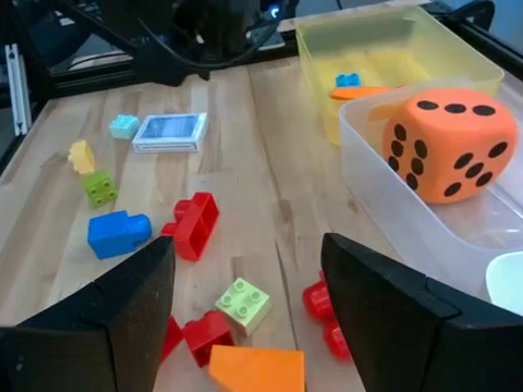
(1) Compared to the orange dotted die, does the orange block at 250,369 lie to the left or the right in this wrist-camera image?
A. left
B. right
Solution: A
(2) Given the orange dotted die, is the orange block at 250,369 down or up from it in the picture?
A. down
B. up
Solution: A
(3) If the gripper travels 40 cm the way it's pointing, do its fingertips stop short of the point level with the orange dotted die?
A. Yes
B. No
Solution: B
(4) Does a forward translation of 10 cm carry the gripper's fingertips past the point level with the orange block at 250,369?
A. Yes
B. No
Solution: A
